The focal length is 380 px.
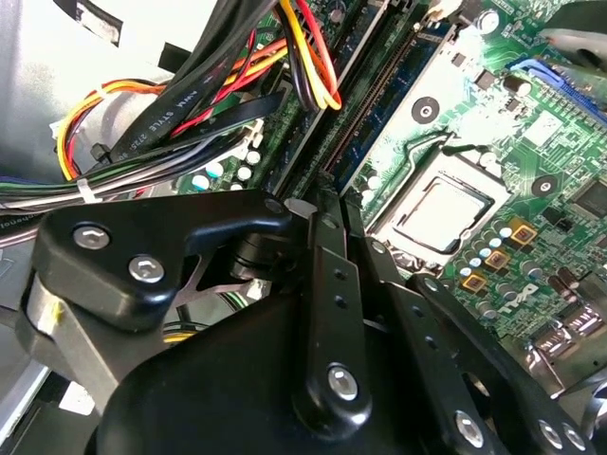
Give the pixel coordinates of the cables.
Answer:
(190, 105)

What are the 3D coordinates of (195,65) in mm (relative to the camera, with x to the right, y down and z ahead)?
(-26, -40, 93)

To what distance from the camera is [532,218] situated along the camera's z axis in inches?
7.53

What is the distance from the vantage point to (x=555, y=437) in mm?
78

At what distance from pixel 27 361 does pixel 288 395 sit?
0.16m

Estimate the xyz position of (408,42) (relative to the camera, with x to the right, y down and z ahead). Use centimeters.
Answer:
(4.0, -6.9, 14.1)

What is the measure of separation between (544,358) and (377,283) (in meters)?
0.20

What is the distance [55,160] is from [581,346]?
1.044 feet

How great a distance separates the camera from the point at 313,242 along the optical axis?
110 millimetres

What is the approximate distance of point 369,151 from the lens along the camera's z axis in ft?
0.52

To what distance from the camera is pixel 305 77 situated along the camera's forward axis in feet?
0.30

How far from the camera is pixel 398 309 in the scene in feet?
0.30

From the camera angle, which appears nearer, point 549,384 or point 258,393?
point 258,393

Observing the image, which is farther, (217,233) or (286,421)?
(217,233)

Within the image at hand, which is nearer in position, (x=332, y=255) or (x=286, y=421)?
(x=286, y=421)

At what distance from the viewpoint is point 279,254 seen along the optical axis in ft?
0.36

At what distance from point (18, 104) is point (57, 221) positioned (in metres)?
0.15

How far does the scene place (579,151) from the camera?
171mm
